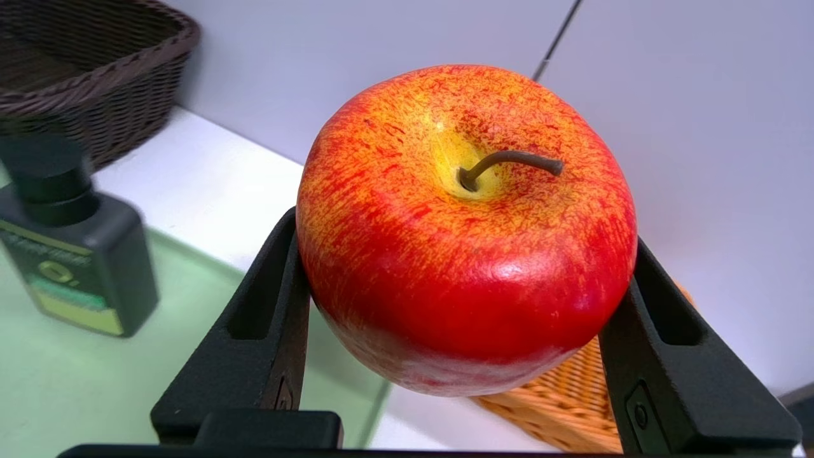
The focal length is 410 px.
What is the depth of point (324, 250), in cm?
7.8
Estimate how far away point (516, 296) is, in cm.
6.8
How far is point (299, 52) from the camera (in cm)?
38.0
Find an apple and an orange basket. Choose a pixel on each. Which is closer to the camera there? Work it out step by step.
Apple: at (466, 229), depth ≈ 7.2 cm
Orange basket: at (560, 408), depth ≈ 25.1 cm
Depths: 7.2 < 25.1
Closer to the camera: apple
